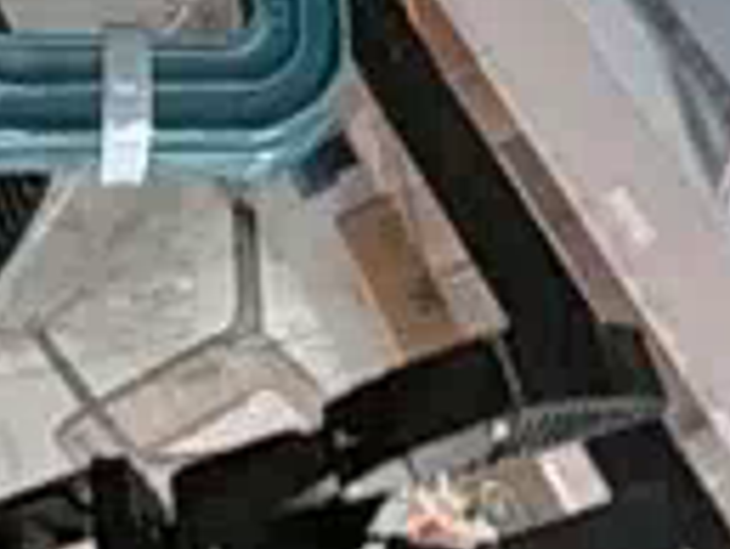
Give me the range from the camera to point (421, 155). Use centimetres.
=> approximately 66.6 centimetres
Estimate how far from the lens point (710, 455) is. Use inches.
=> approximately 23.5 inches
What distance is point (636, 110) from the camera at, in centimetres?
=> approximately 65.0 centimetres
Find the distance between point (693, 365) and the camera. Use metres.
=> approximately 0.600 metres
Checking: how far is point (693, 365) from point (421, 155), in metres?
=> approximately 0.181 metres
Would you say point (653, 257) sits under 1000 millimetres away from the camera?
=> yes
